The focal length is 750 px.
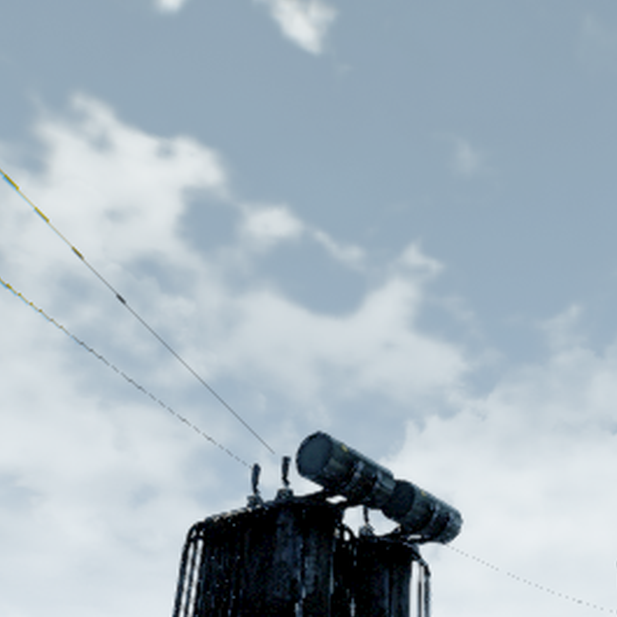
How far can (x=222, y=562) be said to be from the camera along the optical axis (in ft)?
41.7

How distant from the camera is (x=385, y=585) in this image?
43.3 ft

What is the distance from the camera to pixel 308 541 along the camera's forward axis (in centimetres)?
1196

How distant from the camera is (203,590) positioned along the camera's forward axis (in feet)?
41.5

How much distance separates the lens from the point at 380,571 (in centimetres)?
1335

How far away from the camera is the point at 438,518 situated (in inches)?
540

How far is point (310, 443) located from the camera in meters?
12.3

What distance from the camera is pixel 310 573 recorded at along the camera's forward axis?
1166cm
